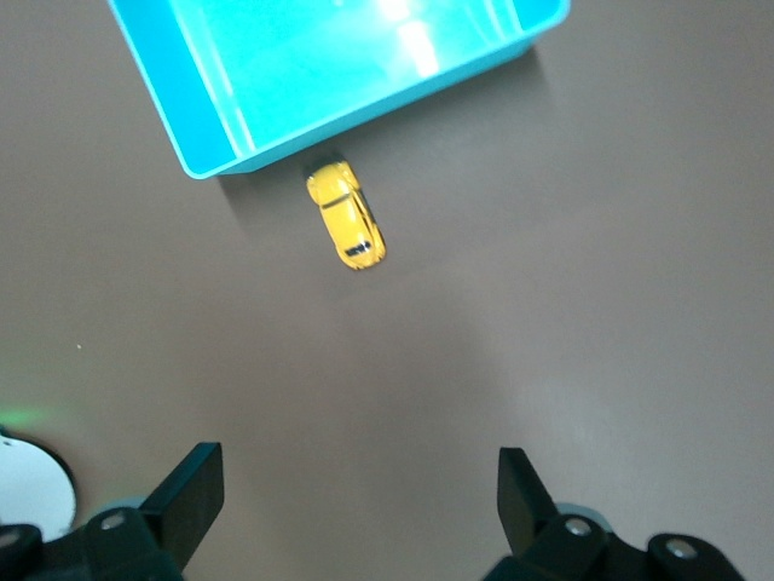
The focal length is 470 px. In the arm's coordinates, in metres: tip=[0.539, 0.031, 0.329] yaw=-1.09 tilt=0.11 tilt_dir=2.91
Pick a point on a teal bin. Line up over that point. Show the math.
Teal bin: pixel (254, 81)
Spot straight below the gripper: (403, 301)
Gap right in the picture ≈ -0.144 m
Gap up in the picture ≈ 0.224 m
Picture right, in the arm's axes = (cos(yaw), sin(yaw)) = (cos(-1.09), sin(-1.09)) = (0.462, -0.887)
Picture up, in the arm's axes = (-sin(yaw), cos(yaw)) = (0.887, 0.462)
Move = gap right · picture right + gap up · picture up = -0.144 · (0.462, -0.887) + 0.224 · (0.887, 0.462) = (0.132, 0.231) m
Goal = tip + move = (0.539, 0.031) + (0.132, 0.231) = (0.671, 0.262) m
Length of the move = √(0.132² + 0.231²) = 0.266 m
Lined up before moving (within 0.02 m)? 0.266 ≥ 0.02, so no
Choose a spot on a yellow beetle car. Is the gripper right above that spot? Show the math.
Yellow beetle car: pixel (331, 182)
Spot straight below the gripper: (403, 301)
Gap right in the picture ≈ -0.064 m
Gap up in the picture ≈ 0.121 m
Picture right, in the arm's axes = (cos(yaw), sin(yaw)) = (cos(-1.09), sin(-1.09)) = (0.462, -0.887)
Picture up, in the arm's axes = (-sin(yaw), cos(yaw)) = (0.887, 0.462)
Move = gap right · picture right + gap up · picture up = -0.064 · (0.462, -0.887) + 0.121 · (0.887, 0.462) = (0.078, 0.113) m
Goal = tip + move = (0.539, 0.031) + (0.078, 0.113) = (0.617, 0.144) m
Length of the move = √(0.078² + 0.113²) = 0.137 m
Lined up (within 0.02 m)? 0.137 ≥ 0.02, so no
